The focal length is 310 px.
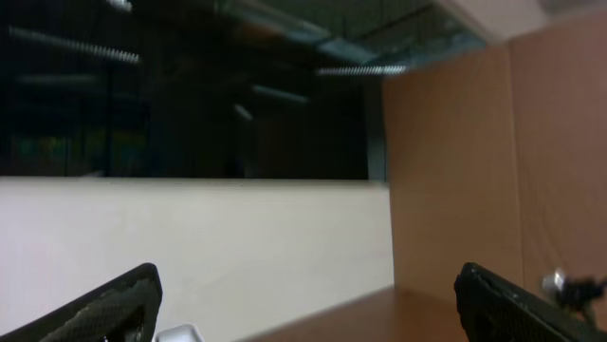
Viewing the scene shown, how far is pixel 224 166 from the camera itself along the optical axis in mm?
744

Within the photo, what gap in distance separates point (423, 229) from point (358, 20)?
2.243 ft

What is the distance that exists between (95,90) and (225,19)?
340 mm

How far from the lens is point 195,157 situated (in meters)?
0.703

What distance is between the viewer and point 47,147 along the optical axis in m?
0.536

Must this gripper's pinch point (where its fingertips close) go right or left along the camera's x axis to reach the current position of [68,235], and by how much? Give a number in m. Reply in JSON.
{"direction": "left", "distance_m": 0.399}

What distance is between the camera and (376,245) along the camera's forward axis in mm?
1045

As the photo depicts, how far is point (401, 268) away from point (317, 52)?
0.778m

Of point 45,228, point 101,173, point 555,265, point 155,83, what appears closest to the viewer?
point 45,228

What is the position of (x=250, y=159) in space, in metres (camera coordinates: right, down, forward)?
(-0.142, -0.031, 0.796)

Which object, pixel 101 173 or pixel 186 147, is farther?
pixel 186 147

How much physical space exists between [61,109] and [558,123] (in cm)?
108.5

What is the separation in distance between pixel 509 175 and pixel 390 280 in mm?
521

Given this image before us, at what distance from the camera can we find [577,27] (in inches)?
28.65

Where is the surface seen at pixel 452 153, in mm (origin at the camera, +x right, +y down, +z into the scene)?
(451, -55, 942)

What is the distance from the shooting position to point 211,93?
74.9 cm

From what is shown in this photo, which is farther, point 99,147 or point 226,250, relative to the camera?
point 226,250

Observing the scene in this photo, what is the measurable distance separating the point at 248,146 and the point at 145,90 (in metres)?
0.266

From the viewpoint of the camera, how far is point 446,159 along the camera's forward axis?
3.140 feet

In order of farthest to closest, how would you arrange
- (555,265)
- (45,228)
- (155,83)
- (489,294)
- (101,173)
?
(555,265)
(155,83)
(101,173)
(45,228)
(489,294)

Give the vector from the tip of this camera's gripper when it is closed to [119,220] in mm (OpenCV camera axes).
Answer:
(-343, 57, 468)

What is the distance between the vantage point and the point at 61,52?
0.560m

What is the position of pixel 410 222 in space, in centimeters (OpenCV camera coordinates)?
(35.6, 17.5, 105.1)

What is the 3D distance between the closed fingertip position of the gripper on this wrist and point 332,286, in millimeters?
870

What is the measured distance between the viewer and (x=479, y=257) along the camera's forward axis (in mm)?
889

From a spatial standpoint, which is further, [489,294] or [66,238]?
[66,238]

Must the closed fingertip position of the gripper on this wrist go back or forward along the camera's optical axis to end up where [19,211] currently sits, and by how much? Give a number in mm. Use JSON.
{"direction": "forward", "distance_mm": 382}
